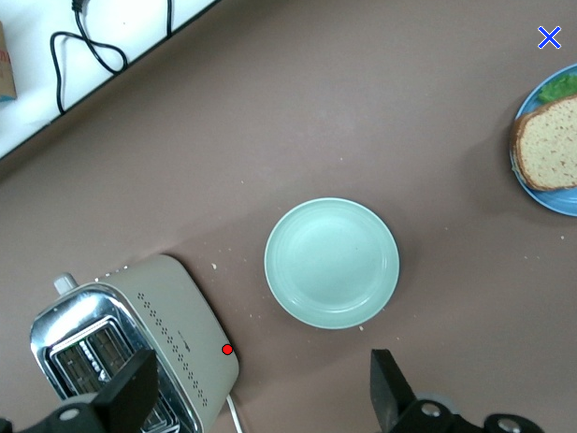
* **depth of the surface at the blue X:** 0.475 metres
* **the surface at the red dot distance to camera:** 0.570 metres
